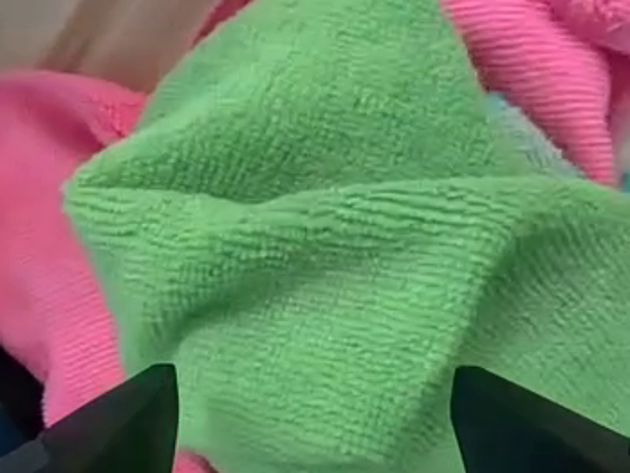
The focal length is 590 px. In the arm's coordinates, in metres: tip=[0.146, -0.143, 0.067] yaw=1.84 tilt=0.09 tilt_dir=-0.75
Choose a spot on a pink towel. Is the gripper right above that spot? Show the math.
Pink towel: at (547, 18)
Spot straight below the gripper: (323, 382)
Gap right in the picture ~ 0.053 m
Gap up in the picture ~ 0.066 m
Picture right, in the arm's axes = (cos(yaw), sin(yaw)) = (cos(1.84), sin(1.84)) = (-0.266, 0.964)
Picture up, in the arm's axes = (-sin(yaw), cos(yaw)) = (-0.964, -0.266)
Move = gap right * picture right + gap up * picture up = 0.053 * (-0.266, 0.964) + 0.066 * (-0.964, -0.266) = (-0.078, 0.034) m
New position = tip + move = (0.146, -0.143) + (-0.078, 0.034) = (0.068, -0.109) m
Length of the move = sqrt((-0.078)**2 + 0.034**2) = 0.085 m
Lined up (within 0.02 m)? 0.085 >= 0.02, so no
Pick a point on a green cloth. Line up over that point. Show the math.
Green cloth: at (343, 251)
Spot straight below the gripper: (323, 382)
Gap right in the picture ~ 0.003 m
Gap up in the picture ~ 0.023 m
Picture right, in the arm's axes = (cos(yaw), sin(yaw)) = (cos(1.84), sin(1.84)) = (-0.266, 0.964)
Picture up, in the arm's axes = (-sin(yaw), cos(yaw)) = (-0.964, -0.266)
Move = gap right * picture right + gap up * picture up = 0.003 * (-0.266, 0.964) + 0.023 * (-0.964, -0.266) = (-0.023, -0.003) m
New position = tip + move = (0.146, -0.143) + (-0.023, -0.003) = (0.123, -0.146) m
Length of the move = sqrt((-0.023)**2 + (-0.003)**2) = 0.023 m
Lined up already (within 0.02 m)? 0.023 >= 0.02, so no
